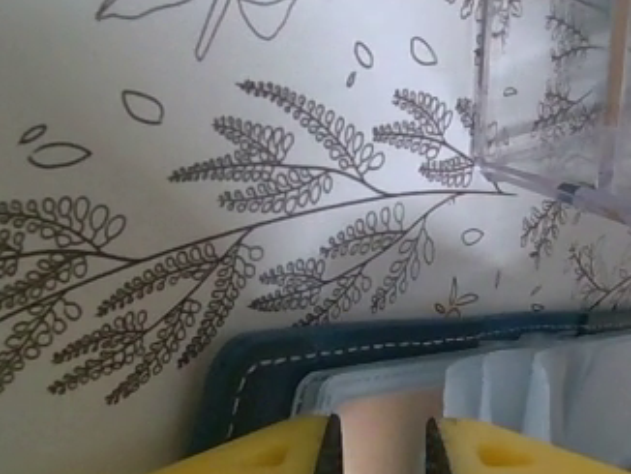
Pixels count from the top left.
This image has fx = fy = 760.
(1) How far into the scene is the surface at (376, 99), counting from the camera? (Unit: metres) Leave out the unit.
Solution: 0.107
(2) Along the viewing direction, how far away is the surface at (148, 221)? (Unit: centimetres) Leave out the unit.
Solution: 8.6
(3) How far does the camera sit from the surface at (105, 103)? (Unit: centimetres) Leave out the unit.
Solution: 7.8
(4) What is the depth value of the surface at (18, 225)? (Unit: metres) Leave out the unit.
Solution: 0.076
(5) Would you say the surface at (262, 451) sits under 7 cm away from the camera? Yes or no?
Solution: No
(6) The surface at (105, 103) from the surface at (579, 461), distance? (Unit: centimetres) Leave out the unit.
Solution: 6.0
